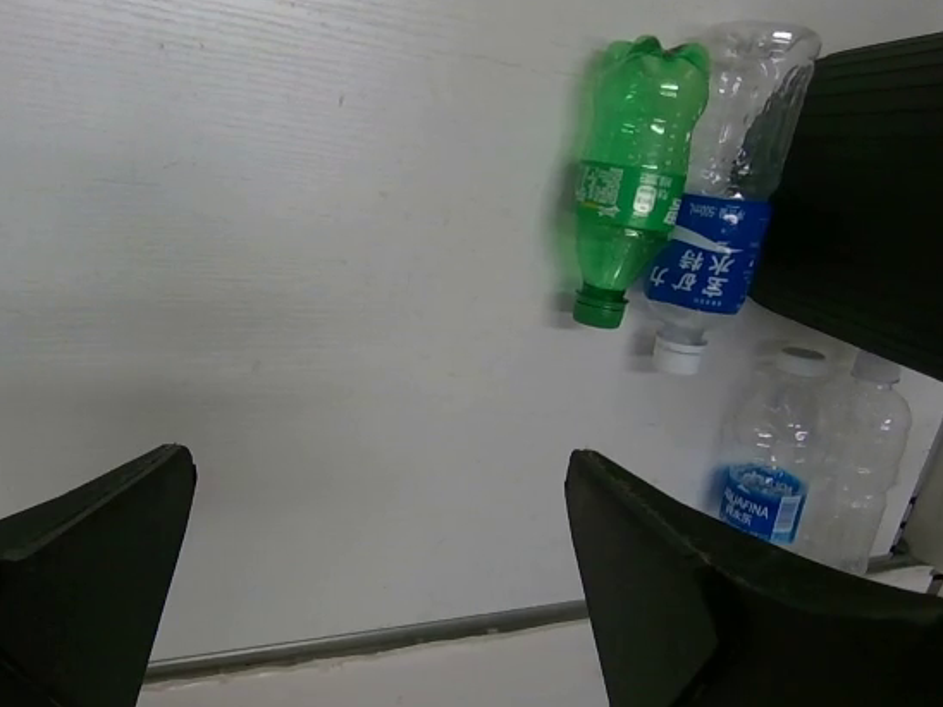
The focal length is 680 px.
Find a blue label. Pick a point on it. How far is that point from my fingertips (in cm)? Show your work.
Where the fingertips would meet: at (375, 462), depth ≈ 14.9 cm
Blue label: at (706, 267), depth ≈ 40.4 cm
Forward = object depth − fingertip depth = 40.4 − 14.9 = 25.5 cm
Right of the fingertips ≈ 19.0 cm
Down from the fingertips ≈ -8.8 cm
Straight-line distance = √(forward² + right² + down²) = √(25.5² + 19.0² + (-8.8)²) = 33.0 cm
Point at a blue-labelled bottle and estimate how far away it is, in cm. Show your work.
Pixel: (763, 61)
Edges: (664, 371), (766, 22)
Size in the image = √((766 − 664)² + (371 − 22)²) = 364 px
True size ≈ 20.9 cm
Depth = focal length × true size / size in the image = 680 × 20.9 / 364 = 39.0 cm
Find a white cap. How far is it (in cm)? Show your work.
Pixel: (675, 358)
Edges: (652, 351), (699, 362)
Size in the image = √((699 − 652)² + (362 − 351)²) = 48 px
True size ≈ 3.0 cm
Depth = focal length × true size / size in the image = 680 × 3.0 / 48 = 42.5 cm
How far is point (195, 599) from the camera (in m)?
0.431
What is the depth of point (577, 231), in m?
0.398
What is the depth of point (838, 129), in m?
0.387
